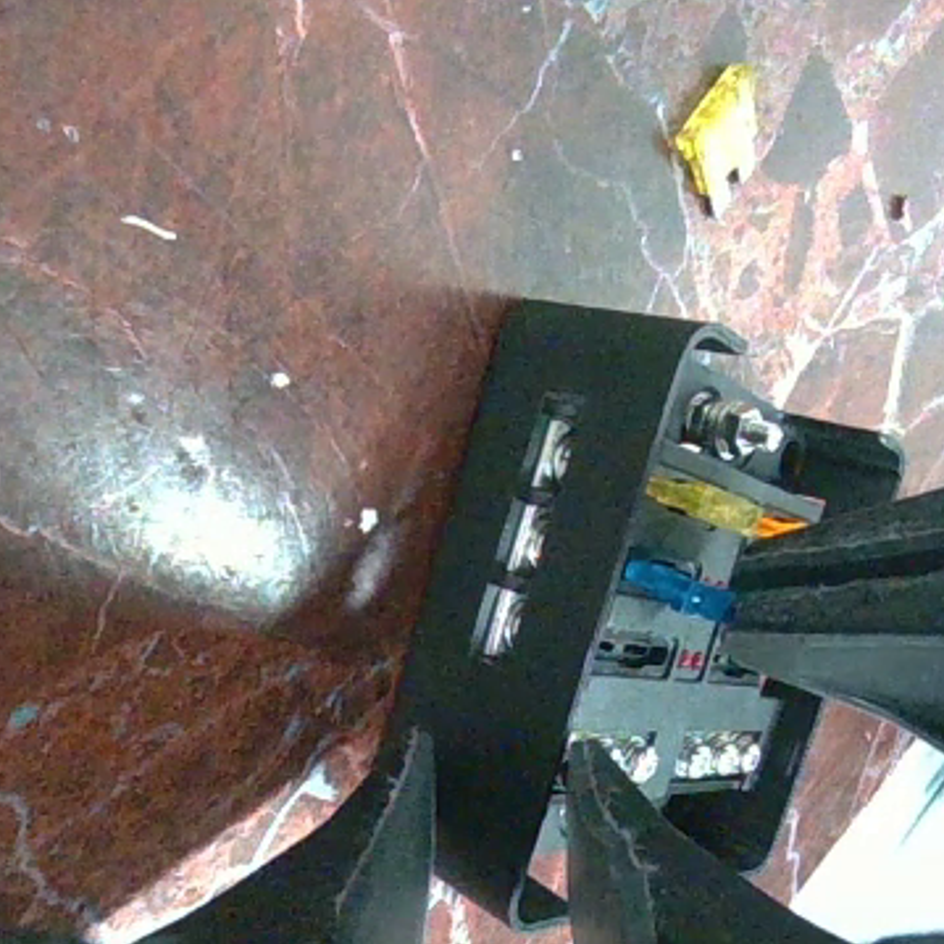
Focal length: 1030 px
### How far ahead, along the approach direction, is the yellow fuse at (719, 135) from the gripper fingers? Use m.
0.088 m

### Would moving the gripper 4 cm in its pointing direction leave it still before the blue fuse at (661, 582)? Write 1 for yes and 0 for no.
0

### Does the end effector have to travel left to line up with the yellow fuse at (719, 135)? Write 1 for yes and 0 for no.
0

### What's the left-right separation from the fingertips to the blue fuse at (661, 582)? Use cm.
2.9 cm to the right

